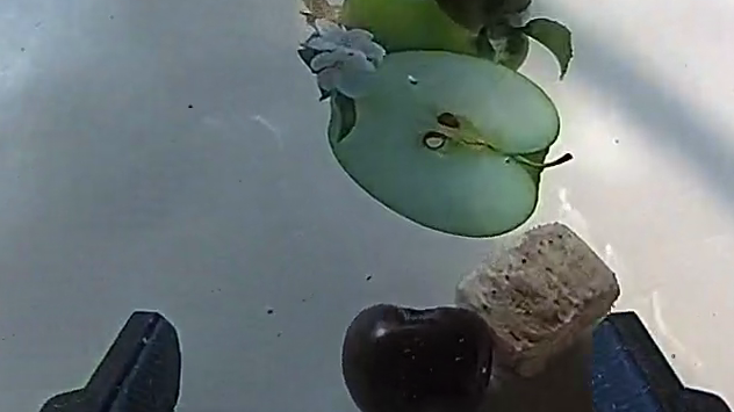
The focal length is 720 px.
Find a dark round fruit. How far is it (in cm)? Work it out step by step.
Location: (417, 369)
Edges: (343, 370), (490, 370)
Size in pixels = 490 - 343 = 147 px
Actual size ≈ 2.6 cm
Depth = focal length * actual size / size in pixels = 720 * 2.6 / 147 = 12.7 cm
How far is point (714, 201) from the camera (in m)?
0.174
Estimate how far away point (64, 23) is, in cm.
18.3
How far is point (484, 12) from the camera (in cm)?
20.7
